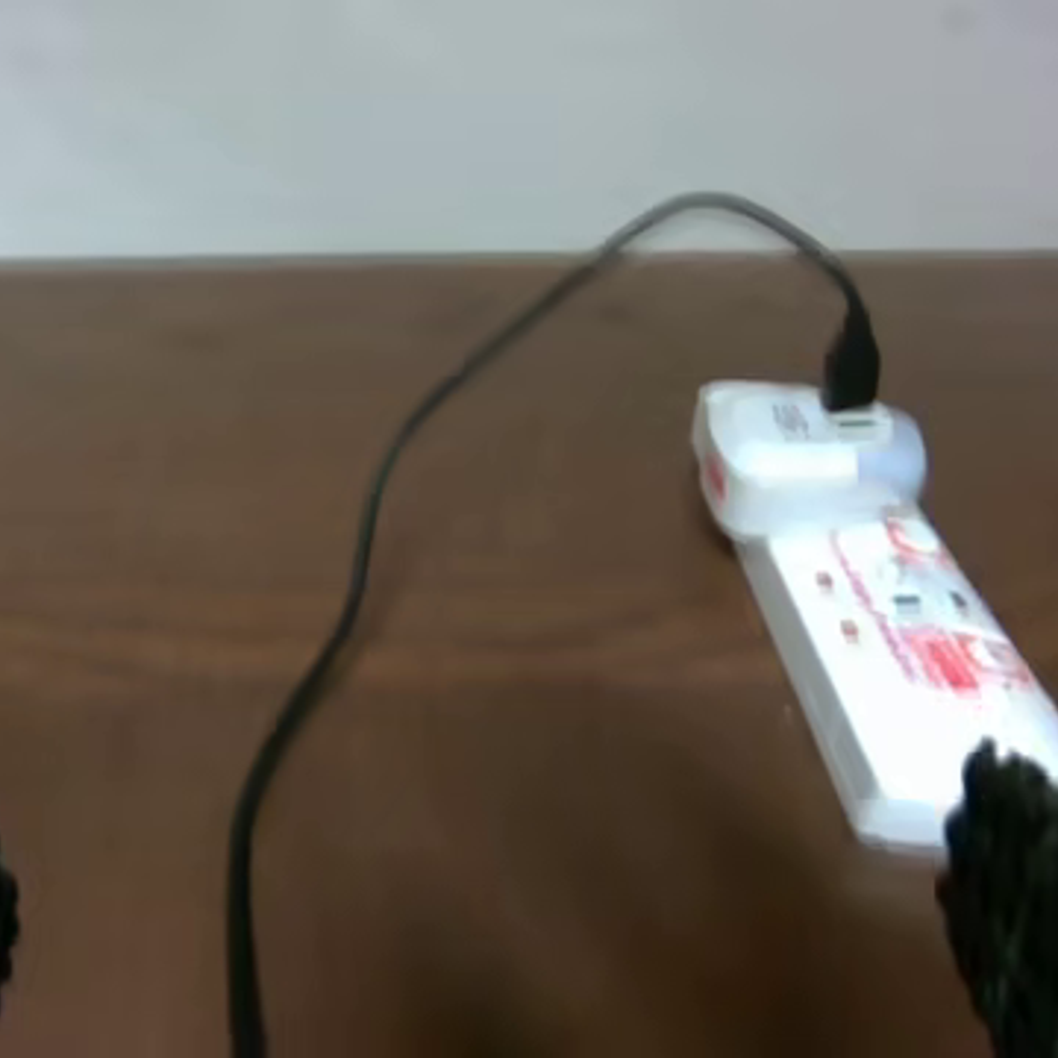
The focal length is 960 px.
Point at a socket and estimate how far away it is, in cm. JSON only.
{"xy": [883, 601], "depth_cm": 29.4}
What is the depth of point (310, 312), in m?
0.520
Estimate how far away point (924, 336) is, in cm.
49.4
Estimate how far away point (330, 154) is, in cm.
54.7
